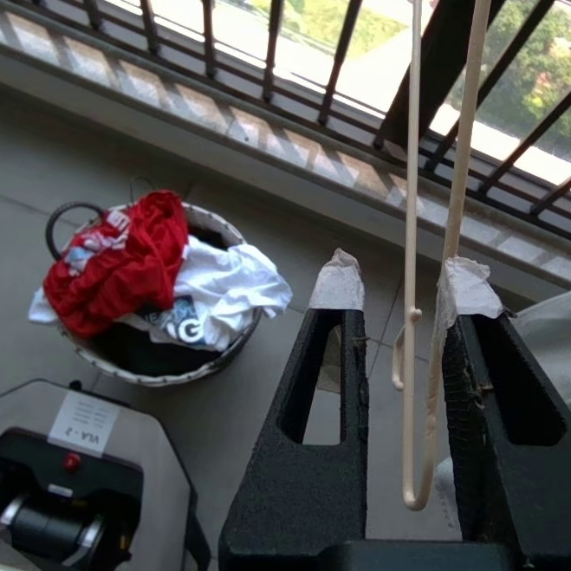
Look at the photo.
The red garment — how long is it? about 0.256 m
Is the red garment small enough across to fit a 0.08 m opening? no
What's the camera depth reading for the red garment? about 0.930 m
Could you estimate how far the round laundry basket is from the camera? about 1.108 m
